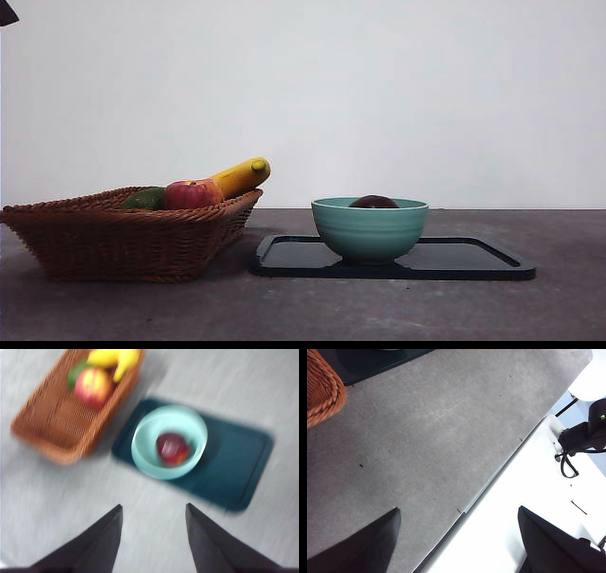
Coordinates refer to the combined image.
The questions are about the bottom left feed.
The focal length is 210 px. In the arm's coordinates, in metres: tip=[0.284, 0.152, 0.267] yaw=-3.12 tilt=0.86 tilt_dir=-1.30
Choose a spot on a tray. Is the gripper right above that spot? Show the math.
Tray: pixel (238, 466)
Spot straight below the gripper: (194, 543)
Offset right in the image ≈ 0.083 m
Offset up in the image ≈ 0.120 m
Image right, in the arm's axes = (cos(yaw), sin(yaw)) = (cos(-3.12), sin(-3.12)) = (-1.000, -0.022)
Image up, in the arm's axes = (-sin(yaw), cos(yaw)) = (0.022, -1.000)
Move = offset right × image right + offset up × image up = 0.083 × (-1.000, -0.022) + 0.120 × (0.022, -1.000) = (-0.080, -0.122) m
Goal = tip + move = (0.284, 0.152) + (-0.080, -0.122) = (0.204, 0.030) m
Distance to move = √((-0.080)² + (-0.122)²) = 0.146 m
Lined up (within 0.02 m)? 0.146 ≥ 0.02, so no
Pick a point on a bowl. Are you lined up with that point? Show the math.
Bowl: pixel (145, 449)
Spot straight below the gripper: (194, 543)
Offset right in the image ≈ -0.069 m
Offset up in the image ≈ 0.154 m
Image right, in the arm's axes = (cos(yaw), sin(yaw)) = (cos(-3.12), sin(-3.12)) = (-1.000, -0.022)
Image up, in the arm's axes = (-sin(yaw), cos(yaw)) = (0.022, -1.000)
Move = offset right × image right + offset up × image up = -0.069 × (-1.000, -0.022) + 0.154 × (0.022, -1.000) = (0.072, -0.152) m
Goal = tip + move = (0.284, 0.152) + (0.072, -0.152) = (0.356, 0.000) m
Distance to move = √(0.072² + (-0.152)²) = 0.168 m
Lined up (within 0.02 m)? 0.168 ≥ 0.02, so no
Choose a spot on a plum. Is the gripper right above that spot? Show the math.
Plum: pixel (172, 449)
Spot straight below the gripper: (194, 543)
Offset right in the image ≈ -0.017 m
Offset up in the image ≈ 0.135 m
Image right, in the arm's axes = (cos(yaw), sin(yaw)) = (cos(-3.12), sin(-3.12)) = (-1.000, -0.022)
Image up, in the arm's axes = (-sin(yaw), cos(yaw)) = (0.022, -1.000)
Move = offset right × image right + offset up × image up = -0.017 × (-1.000, -0.022) + 0.135 × (0.022, -1.000) = (0.020, -0.135) m
Goal = tip + move = (0.284, 0.152) + (0.020, -0.135) = (0.304, 0.017) m
Distance to move = √(0.020² + (-0.135)²) = 0.136 m
Lined up (within 0.02 m)? 0.136 ≥ 0.02, so no
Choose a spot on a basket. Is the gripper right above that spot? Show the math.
Basket: pixel (56, 424)
Spot straight below the gripper: (194, 543)
Offset right in the image ≈ -0.280 m
Offset up in the image ≈ 0.249 m
Image right, in the arm's axes = (cos(yaw), sin(yaw)) = (cos(-3.12), sin(-3.12)) = (-1.000, -0.022)
Image up, in the arm's axes = (-sin(yaw), cos(yaw)) = (0.022, -1.000)
Move = offset right × image right + offset up × image up = -0.280 × (-1.000, -0.022) + 0.249 × (0.022, -1.000) = (0.285, -0.243) m
Goal = tip + move = (0.284, 0.152) + (0.285, -0.243) = (0.569, -0.091) m
Distance to move = √(0.285² + (-0.243)²) = 0.375 m
Lined up (within 0.02 m)? 0.375 ≥ 0.02, so no
